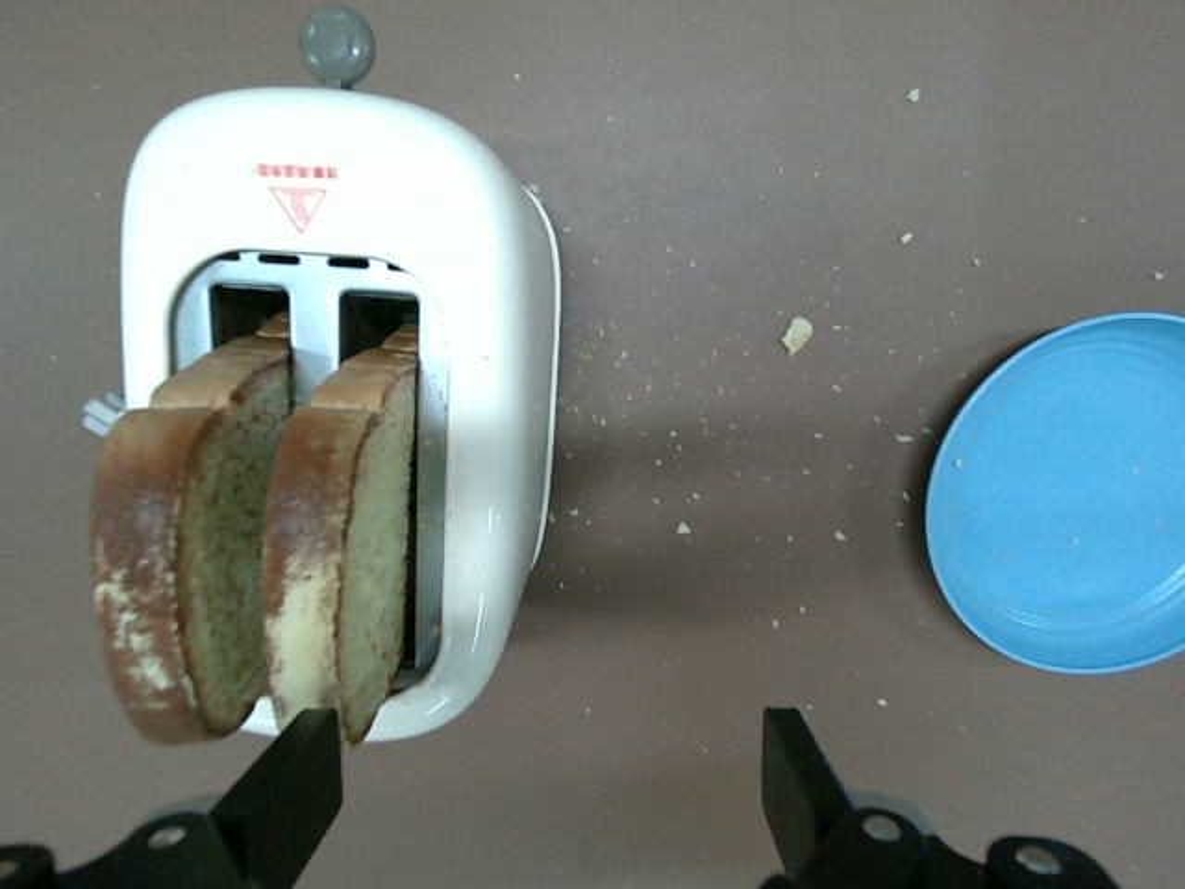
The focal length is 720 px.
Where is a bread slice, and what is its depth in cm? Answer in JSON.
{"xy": [187, 462], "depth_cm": 17.5}
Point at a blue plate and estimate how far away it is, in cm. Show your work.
Pixel: (1056, 500)
Edges: (1055, 332), (1055, 669)
Size in the image = 669 - 332 = 337 px
Actual size ≈ 18.9 cm
Distance from the camera = focal length * actual size / size in the image = 720 * 18.9 / 337 = 40.4 cm
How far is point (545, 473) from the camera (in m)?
0.36
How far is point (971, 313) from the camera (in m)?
0.38
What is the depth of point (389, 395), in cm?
20.2
